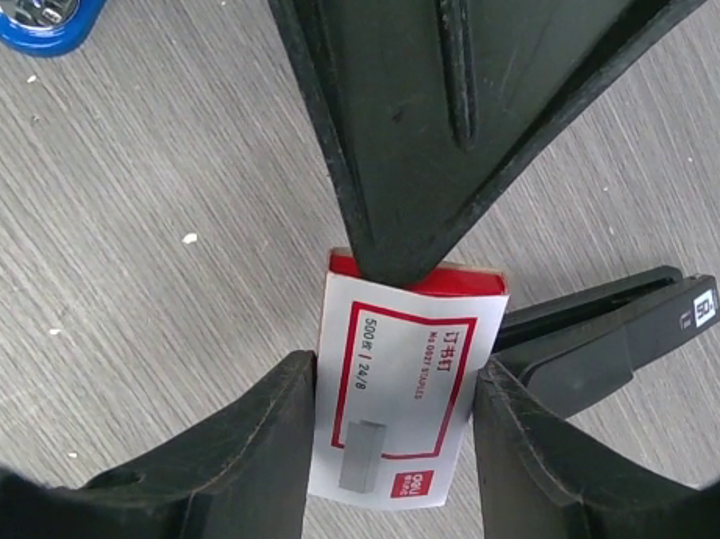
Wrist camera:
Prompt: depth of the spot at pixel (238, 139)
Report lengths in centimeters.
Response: It's about 25.9 cm away.

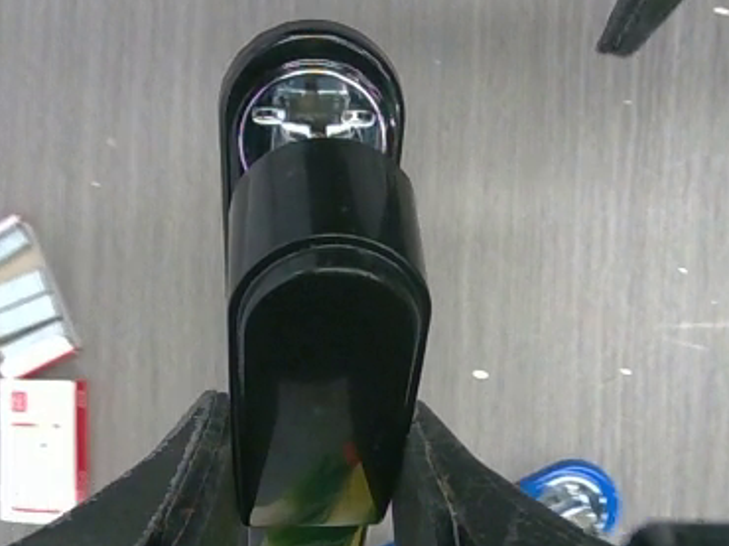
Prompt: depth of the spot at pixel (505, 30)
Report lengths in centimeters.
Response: It's about 35.1 cm away.

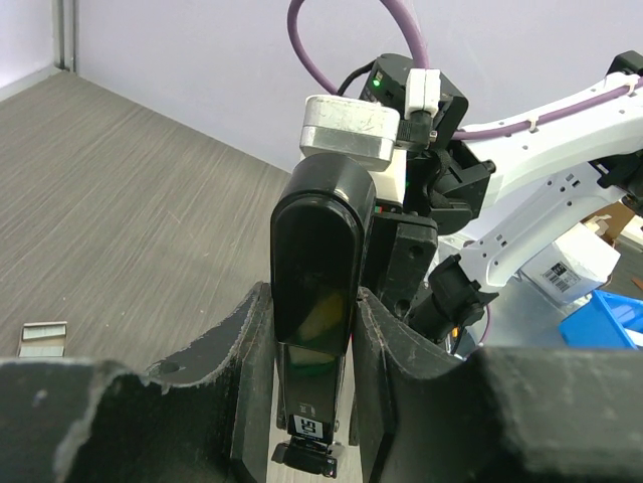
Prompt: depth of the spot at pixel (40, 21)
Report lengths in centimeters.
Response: It's about 66.4 cm away.

